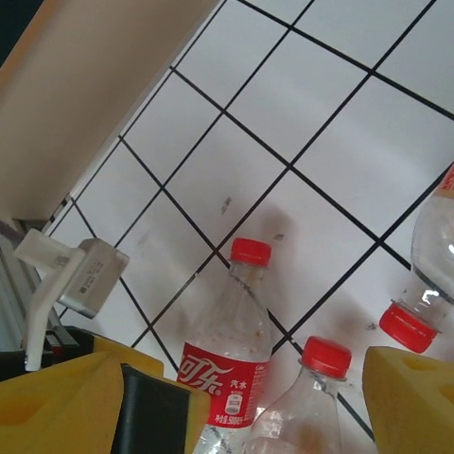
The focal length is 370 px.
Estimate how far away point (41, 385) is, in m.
0.072
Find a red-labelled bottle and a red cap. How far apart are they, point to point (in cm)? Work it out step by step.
Red-labelled bottle: pixel (229, 345), depth ≈ 26.7 cm
Red cap: pixel (325, 357), depth ≈ 23.5 cm
Difference across the image ≈ 6.1 cm
Depth difference = 26.7 - 23.5 = 3.2 cm
Distance = √(difference across the image² + depth difference²) = √(6.1² + 3.2²) = 6.9 cm
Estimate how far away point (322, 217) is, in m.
0.298
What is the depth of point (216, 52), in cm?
39.4
